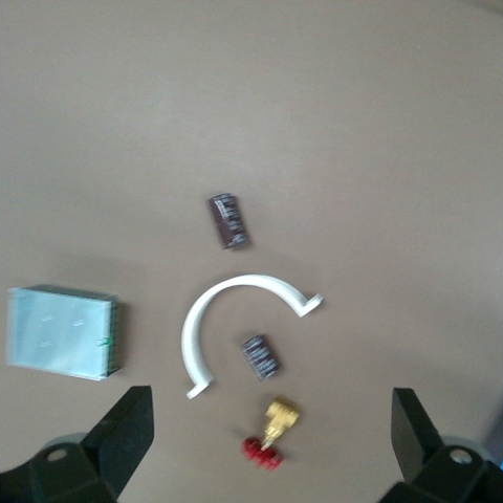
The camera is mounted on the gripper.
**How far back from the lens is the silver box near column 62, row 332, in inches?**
Around 19.4 inches

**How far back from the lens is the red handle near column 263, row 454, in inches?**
Around 18.7 inches

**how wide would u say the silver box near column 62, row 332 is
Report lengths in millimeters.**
Around 134 millimeters

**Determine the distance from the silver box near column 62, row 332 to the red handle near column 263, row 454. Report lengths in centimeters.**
Around 28.4 centimeters

